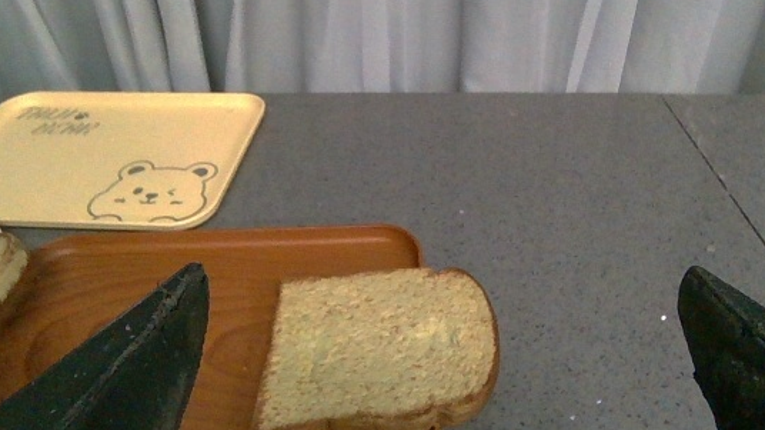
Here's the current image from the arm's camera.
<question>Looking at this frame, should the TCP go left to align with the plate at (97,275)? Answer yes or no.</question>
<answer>yes</answer>
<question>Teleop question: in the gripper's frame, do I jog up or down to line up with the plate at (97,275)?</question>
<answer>down</answer>
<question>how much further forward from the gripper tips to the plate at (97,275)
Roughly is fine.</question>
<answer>about 25 cm</answer>
